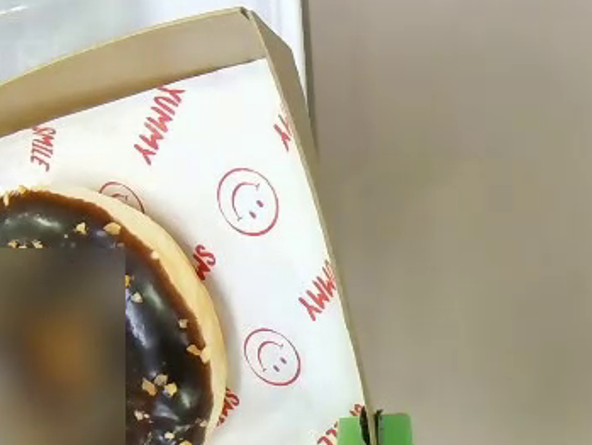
depth of the chocolate donut at 173,354 (cm): 15.2
nearest pick (point 562,399, point 21,411): point 21,411
distant one of point 416,242, point 345,388: point 416,242
point 67,330 distance to camera (cm): 15.1
sensor-to-point 572,163 distance (cm): 36.5
distance camera to point 389,354 (cm): 43.5
Euclidean distance point 389,354 to the chocolate donut at 173,354 (cm): 30.6
line length point 562,399 to point 572,163 (cm): 17.6
